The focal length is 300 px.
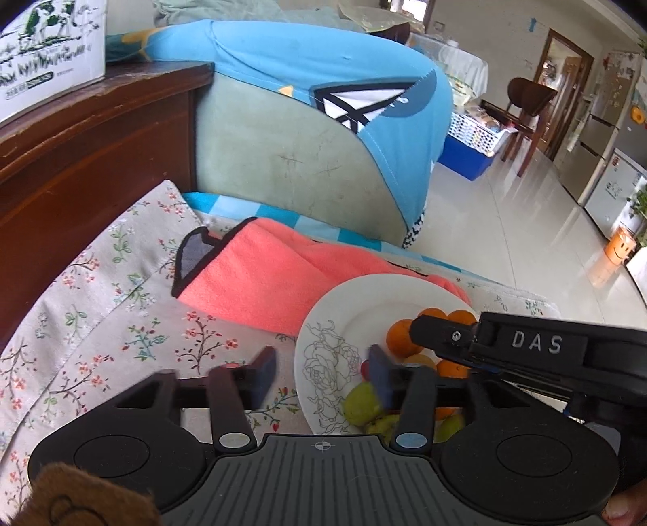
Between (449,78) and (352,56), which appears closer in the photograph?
(352,56)

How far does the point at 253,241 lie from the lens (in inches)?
10.75

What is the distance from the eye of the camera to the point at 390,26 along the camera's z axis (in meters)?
1.303

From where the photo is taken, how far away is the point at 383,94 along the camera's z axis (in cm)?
26.7

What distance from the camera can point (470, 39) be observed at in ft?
9.025

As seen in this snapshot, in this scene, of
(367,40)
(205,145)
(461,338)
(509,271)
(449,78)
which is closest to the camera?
(461,338)

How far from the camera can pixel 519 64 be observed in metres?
2.693

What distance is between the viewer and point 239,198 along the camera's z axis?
0.407 m

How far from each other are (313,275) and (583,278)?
1.617 meters

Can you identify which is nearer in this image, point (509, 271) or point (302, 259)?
point (302, 259)

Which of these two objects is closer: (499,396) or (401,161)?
(499,396)

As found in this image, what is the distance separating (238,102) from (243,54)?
6.5cm

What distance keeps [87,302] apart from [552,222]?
84.36 inches

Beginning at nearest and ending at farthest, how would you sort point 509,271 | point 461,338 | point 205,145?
point 461,338 < point 205,145 < point 509,271

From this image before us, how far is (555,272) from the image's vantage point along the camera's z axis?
1.083 metres

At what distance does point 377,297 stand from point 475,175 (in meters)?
1.582

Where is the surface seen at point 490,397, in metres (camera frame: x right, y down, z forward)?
(0.053, 0.038, 0.081)

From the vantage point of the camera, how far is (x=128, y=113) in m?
0.217

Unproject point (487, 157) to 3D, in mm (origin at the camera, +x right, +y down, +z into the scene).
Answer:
(889, -665, 1374)

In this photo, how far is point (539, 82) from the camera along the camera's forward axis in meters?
2.760

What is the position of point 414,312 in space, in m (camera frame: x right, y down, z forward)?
(0.086, 0.031, 0.277)

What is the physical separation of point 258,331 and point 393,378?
0.173m

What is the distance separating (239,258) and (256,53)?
241 millimetres
